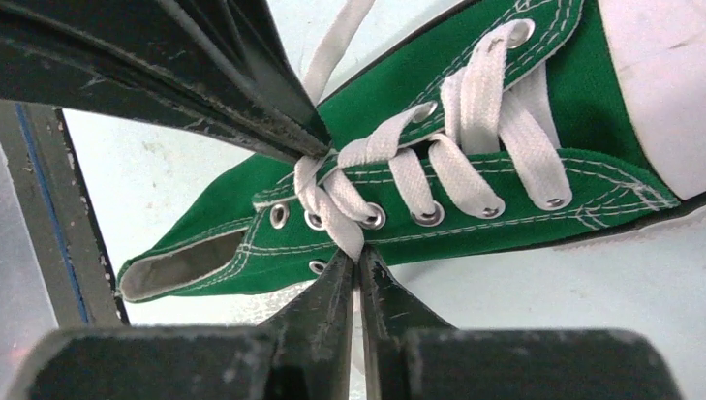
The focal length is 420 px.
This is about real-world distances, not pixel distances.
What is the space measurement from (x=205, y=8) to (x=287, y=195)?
66 mm

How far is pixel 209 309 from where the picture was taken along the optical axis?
28.1 cm

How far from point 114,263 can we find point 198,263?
20.7 centimetres

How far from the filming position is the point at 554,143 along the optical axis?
0.111m

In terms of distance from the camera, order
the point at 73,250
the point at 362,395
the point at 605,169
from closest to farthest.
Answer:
the point at 362,395 < the point at 605,169 < the point at 73,250

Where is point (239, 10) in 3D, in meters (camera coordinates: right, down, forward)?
(-0.031, -0.051, 0.113)

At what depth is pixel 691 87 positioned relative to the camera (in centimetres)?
9.6

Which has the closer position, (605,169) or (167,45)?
(167,45)

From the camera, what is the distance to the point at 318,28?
0.650 ft

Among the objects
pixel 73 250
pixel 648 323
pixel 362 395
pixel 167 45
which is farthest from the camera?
pixel 73 250

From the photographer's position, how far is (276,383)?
0.111 ft

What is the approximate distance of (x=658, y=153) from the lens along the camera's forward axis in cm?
10.1

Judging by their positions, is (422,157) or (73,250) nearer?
(422,157)

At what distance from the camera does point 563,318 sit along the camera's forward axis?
0.159 m

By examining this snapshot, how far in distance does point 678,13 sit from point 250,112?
0.344ft

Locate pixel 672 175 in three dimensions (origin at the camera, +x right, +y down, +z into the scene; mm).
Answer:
(80, -6, 102)

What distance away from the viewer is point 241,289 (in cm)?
17.3

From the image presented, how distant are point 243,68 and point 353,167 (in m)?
0.042

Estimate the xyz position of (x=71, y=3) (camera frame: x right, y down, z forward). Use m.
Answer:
(-0.046, -0.032, 0.068)

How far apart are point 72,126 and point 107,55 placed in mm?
316

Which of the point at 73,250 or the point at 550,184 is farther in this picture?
the point at 73,250

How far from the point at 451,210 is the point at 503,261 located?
64mm

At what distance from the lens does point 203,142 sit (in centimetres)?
25.5
